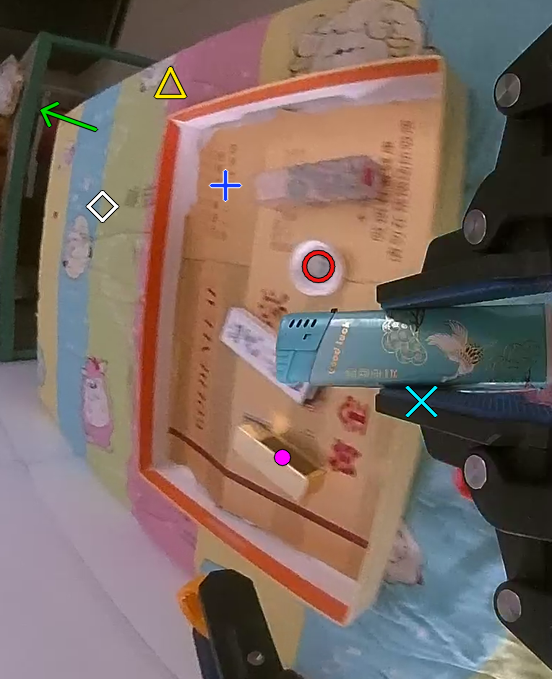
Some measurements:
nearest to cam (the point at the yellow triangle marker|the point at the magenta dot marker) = point at the magenta dot marker
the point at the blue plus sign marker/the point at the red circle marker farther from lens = point at the blue plus sign marker
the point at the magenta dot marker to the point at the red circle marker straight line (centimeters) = 11.4
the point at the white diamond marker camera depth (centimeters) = 47.1
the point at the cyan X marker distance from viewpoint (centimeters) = 10.0
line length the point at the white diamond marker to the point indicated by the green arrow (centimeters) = 145.5
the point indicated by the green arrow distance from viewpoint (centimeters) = 145.2
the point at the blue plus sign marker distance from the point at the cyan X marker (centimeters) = 25.8
